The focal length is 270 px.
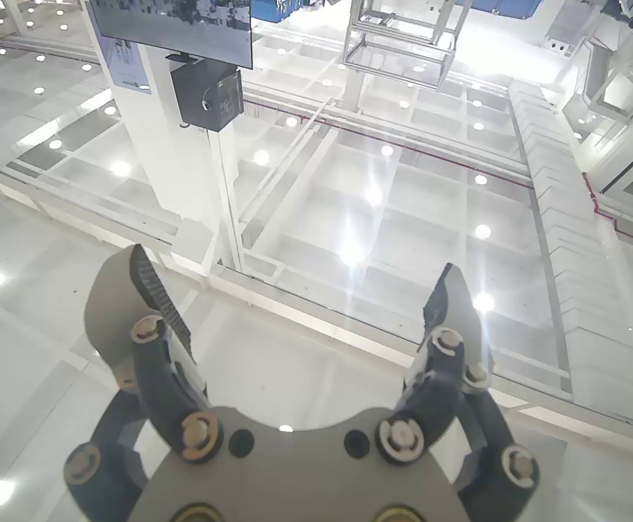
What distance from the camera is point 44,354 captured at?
8.464 ft

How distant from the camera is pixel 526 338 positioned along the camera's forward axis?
3.068 meters

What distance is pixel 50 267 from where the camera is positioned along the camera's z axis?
3113 mm

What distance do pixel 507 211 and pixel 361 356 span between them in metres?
3.258

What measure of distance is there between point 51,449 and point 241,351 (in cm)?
191.4

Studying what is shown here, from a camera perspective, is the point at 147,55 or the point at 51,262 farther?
the point at 51,262

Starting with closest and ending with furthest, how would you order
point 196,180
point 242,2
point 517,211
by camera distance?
point 242,2 → point 196,180 → point 517,211

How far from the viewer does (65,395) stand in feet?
8.139

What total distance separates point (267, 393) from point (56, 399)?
2088 millimetres

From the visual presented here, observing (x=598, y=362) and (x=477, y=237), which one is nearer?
(x=598, y=362)

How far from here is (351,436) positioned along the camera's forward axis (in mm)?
63

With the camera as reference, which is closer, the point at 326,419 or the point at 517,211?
the point at 326,419

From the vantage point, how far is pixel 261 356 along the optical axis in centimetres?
299.1

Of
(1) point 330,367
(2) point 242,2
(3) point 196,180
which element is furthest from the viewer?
(1) point 330,367

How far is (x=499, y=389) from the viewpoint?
7.483 feet

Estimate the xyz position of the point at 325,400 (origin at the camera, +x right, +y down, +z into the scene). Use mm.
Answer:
(95, 1430, 2795)

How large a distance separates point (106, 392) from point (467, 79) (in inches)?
324.14

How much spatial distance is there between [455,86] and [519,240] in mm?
3987

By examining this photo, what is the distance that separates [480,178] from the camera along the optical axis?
4.415m

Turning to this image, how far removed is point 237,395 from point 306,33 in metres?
7.490

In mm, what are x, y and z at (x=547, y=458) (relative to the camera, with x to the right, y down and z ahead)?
(2335, 1995, 2628)

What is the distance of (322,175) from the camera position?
4.230 m

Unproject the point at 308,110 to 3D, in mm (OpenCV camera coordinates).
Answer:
(-137, -2562, 4463)
